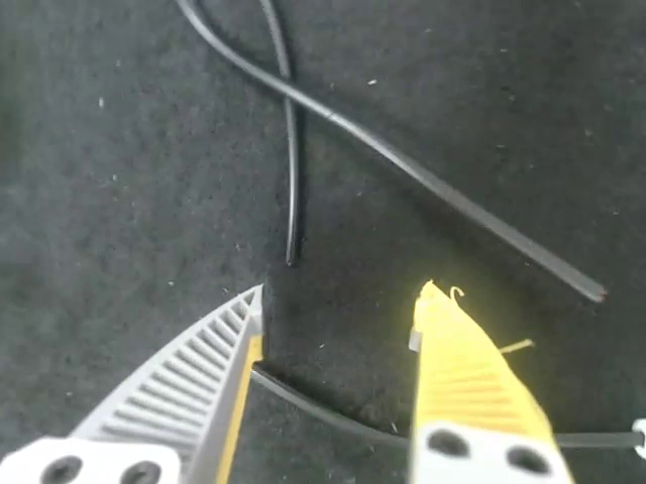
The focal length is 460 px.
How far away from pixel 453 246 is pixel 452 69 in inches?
1.98

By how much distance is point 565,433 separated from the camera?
0.149m

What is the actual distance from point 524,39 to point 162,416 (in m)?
0.130

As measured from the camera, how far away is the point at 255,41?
0.401 ft

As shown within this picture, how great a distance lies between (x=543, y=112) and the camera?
13.2cm

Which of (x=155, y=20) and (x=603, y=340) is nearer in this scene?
(x=155, y=20)

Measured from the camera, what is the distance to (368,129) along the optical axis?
128 millimetres

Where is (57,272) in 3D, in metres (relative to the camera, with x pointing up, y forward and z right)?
(-0.011, 0.128, -0.071)

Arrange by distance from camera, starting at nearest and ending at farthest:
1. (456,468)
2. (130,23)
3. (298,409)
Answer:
(456,468) < (130,23) < (298,409)

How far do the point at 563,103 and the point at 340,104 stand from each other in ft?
0.211

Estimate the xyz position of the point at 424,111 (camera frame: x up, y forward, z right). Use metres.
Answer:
(0.035, 0.129, 0.032)

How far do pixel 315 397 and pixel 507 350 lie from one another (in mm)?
61

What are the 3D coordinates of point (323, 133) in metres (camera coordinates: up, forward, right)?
(0.028, 0.127, 0.004)

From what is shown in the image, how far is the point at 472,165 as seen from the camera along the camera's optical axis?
13.3 centimetres

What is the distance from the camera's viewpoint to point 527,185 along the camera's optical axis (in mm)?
135

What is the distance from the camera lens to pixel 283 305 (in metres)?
0.135

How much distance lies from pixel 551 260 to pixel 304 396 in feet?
0.280

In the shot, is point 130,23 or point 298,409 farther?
point 298,409

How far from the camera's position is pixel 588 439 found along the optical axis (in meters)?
0.150

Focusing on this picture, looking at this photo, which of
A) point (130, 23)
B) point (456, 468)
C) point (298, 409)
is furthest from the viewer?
point (298, 409)

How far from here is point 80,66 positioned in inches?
4.72
